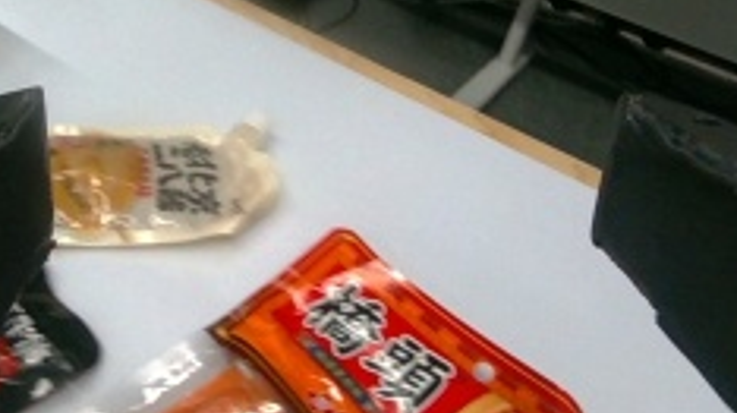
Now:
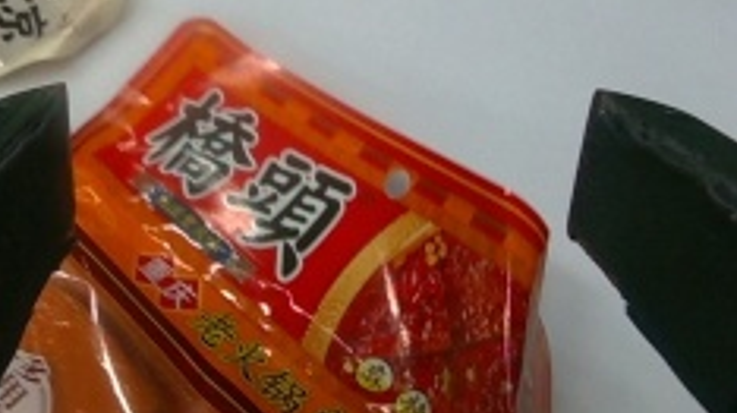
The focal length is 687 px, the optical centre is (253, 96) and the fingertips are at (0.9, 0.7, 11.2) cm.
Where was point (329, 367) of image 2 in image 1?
out of view
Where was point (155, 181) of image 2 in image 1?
[314, 340]
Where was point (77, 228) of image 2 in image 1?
[267, 365]
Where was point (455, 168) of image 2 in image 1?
[524, 368]
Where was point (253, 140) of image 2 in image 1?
[381, 323]
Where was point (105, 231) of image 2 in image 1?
[285, 370]
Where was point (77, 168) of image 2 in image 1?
[259, 321]
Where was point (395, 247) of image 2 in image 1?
out of view
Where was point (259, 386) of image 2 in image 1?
out of view
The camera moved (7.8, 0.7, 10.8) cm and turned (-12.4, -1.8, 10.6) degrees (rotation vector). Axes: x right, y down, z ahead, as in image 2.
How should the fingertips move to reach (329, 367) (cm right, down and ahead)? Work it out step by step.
In image 1: out of view, so can't triangulate
Depth by eye: about 16.1 cm
Right of the camera = (x - centre x) * depth / focal length = (329 - 253) * 16.1 / 687 = 1.8 cm
Down from the camera = (y - centre y) * depth / focal length = (367 - 96) * 16.1 / 687 = 6.4 cm
Offset = (right, down, depth) - fingertips = (1.8, 6.4, 16.1) - (0.9, 0.7, 11.2) = (0.9, 5.7, 4.9) cm
Is that point where the fingertips would close? no
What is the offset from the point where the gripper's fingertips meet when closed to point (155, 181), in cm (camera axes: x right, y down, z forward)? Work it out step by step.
In image 1: (314, 340)
Lens distortion: small
Without the rotation = (314, 340) rotated by (12.4, 1.8, -10.6) degrees = (361, 167)
Parallax in x = 361 - 155 = 206 px
Pixels from centre = 361 - 253 = 108 px
Depth = (focal length * move right - pixels from centre * move ahead) / parallax = (687 * 7.8 - 108 * 10.8) / 206 = (5358.6 - 1166.4) / 206 = 4192.2 / 206 = 20.4 cm
Right of the camera = (x - centre x) * depth / focal length = (155 - 253) * 20.4 / 687 = -2.9 cm
Down from the camera = (y - centre y) * depth / focal length = (181 - 96) * 20.4 / 687 = 2.5 cm
Offset = (right, down, depth) - fingertips = (-2.9, 2.5, 20.4) - (0.9, 0.7, 11.2) = (-3.8, 1.8, 9.2) cm
Is that point where the fingertips would close? no
